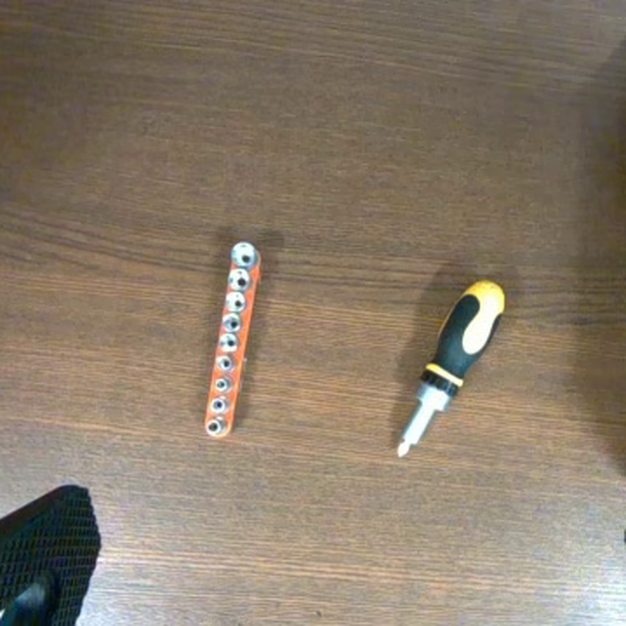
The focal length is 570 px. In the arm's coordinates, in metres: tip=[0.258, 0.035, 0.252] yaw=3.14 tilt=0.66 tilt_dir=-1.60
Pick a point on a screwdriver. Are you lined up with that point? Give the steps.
Screwdriver: pixel (472, 322)
Spot straight below the gripper: (357, 454)
Gap right in the image ~ 0.068 m
Gap up in the image ~ 0.078 m
Image right, in the arm's axes = (cos(yaw), sin(yaw)) = (cos(3.14), sin(3.14)) = (-1.000, 0.002)
Image up, in the arm's axes = (-sin(yaw), cos(yaw)) = (-0.002, -1.000)
Move = gap right * image right + gap up * image up = 0.068 * (-1.000, 0.002) + 0.078 * (-0.002, -1.000) = (-0.068, -0.078) m
Target = tip + move = (0.258, 0.035) + (-0.068, -0.078) = (0.190, -0.043) m
Length of the move = sqrt((-0.068)**2 + (-0.078)**2) = 0.103 m
Lined up (within 0.02 m)? 0.103 >= 0.02, so no
